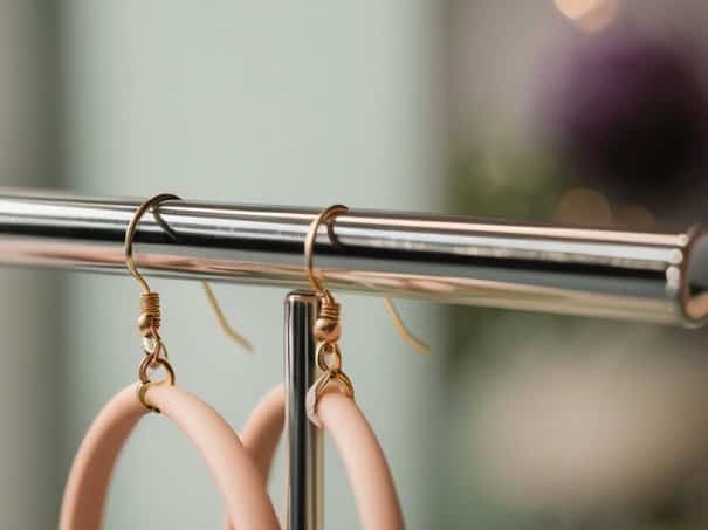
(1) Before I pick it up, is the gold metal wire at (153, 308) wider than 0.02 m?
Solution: no
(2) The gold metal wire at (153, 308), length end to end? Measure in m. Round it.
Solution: approx. 0.02 m
